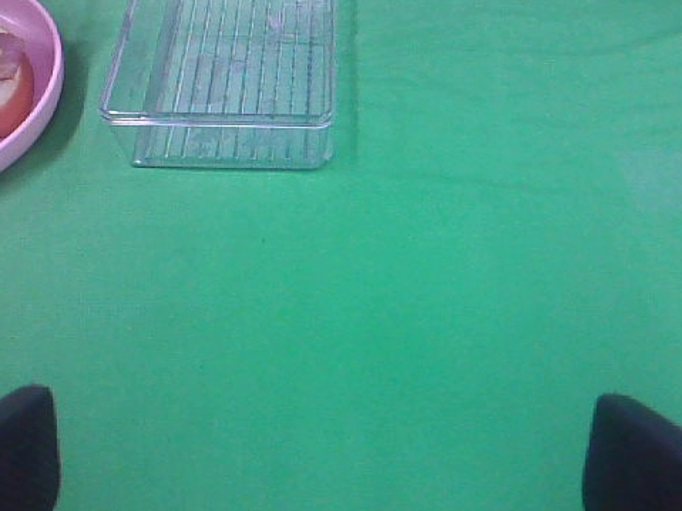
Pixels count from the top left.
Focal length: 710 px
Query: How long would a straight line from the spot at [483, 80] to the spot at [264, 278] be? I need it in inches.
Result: ~8.3 inches
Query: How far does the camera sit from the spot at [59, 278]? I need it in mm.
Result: ~380 millimeters
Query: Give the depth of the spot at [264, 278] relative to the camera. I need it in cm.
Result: ~38.4 centimeters
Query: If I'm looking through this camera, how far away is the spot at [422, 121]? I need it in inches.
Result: ~17.9 inches
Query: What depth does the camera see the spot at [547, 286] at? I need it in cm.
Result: ~38.5 centimeters
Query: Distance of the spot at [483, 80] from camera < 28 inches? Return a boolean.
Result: true
